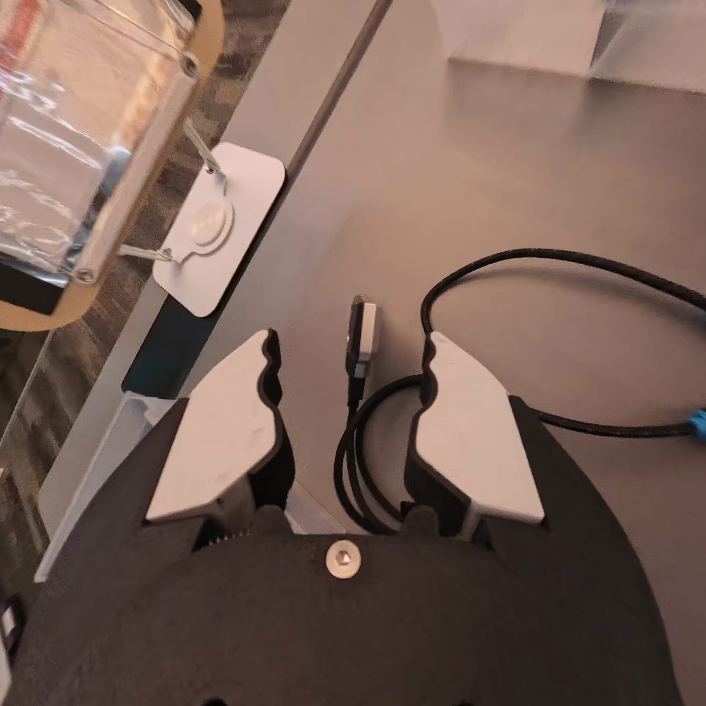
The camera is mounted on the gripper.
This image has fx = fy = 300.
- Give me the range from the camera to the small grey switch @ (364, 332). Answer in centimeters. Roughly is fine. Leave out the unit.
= 19
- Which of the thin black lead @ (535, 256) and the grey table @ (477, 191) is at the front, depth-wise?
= thin black lead
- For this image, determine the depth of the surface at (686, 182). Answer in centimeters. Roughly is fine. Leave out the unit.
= 20
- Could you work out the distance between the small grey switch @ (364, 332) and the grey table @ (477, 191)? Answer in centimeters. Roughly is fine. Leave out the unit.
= 18
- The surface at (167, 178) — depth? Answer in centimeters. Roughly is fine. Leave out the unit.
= 182
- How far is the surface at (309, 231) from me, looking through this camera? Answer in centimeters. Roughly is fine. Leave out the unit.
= 34
